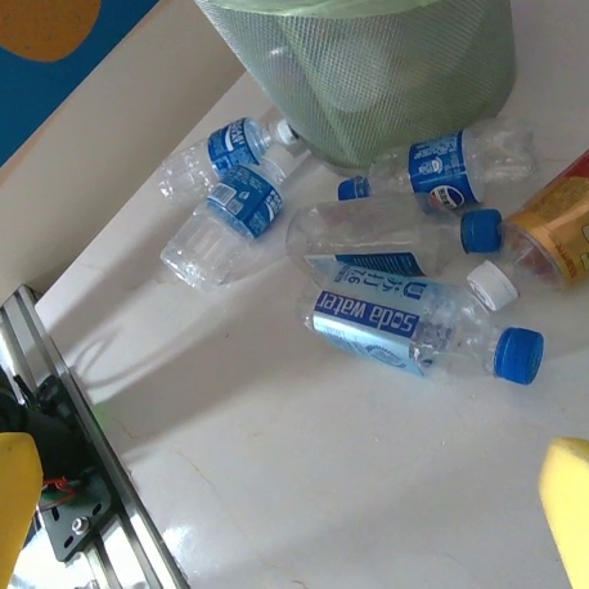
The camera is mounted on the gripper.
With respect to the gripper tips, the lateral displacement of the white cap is 129 mm to the right.
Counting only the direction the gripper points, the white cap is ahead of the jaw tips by 217 mm.
